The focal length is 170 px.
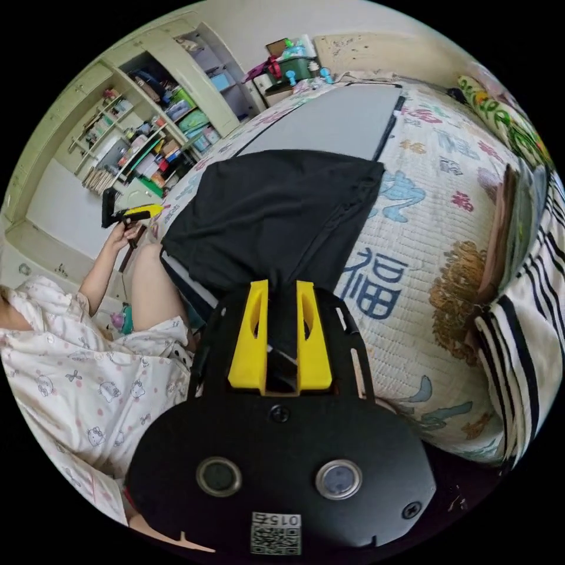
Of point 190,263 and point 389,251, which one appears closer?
point 389,251

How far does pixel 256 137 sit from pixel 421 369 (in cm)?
91.8

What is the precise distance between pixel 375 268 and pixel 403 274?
1.74 inches

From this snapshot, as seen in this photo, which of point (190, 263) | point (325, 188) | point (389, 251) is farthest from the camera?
point (190, 263)

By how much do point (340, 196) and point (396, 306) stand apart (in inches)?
8.33

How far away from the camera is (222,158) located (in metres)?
0.633

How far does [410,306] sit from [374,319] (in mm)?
57

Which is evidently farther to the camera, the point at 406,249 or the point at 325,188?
the point at 325,188

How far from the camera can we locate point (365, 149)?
11.43 inches

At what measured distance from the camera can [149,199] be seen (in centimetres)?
181.4

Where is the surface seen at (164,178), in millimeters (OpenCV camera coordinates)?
(-1966, -1812, 2042)

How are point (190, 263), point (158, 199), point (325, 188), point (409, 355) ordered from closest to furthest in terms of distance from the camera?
1. point (409, 355)
2. point (325, 188)
3. point (190, 263)
4. point (158, 199)

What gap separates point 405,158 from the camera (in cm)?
25.6

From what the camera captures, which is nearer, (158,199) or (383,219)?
(383,219)

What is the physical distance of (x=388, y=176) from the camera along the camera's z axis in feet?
0.854

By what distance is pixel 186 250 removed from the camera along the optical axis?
0.383 metres

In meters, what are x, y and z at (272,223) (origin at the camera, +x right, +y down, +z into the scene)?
(-0.016, -0.115, 0.298)

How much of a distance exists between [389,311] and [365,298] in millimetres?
40

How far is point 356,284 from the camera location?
9.03 inches

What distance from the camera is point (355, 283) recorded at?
0.757ft

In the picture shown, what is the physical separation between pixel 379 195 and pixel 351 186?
5.8cm

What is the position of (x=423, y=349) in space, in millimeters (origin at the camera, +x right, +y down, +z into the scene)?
(188, 84, 163)

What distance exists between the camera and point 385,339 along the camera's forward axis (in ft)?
0.632
